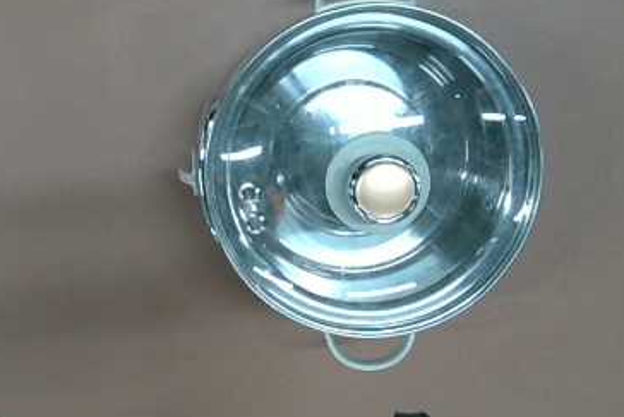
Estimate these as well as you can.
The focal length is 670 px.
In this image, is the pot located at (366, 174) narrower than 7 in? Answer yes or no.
No.
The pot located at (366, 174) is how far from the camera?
427 mm.
